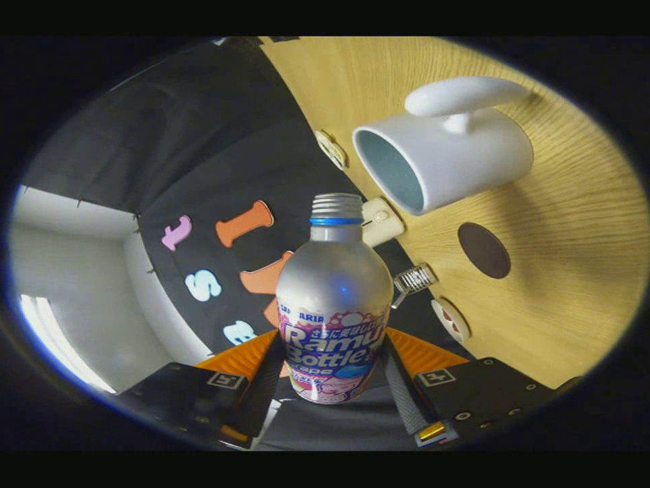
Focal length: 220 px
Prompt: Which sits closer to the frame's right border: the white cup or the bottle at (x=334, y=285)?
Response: the white cup

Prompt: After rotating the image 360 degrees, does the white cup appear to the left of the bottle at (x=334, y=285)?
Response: no

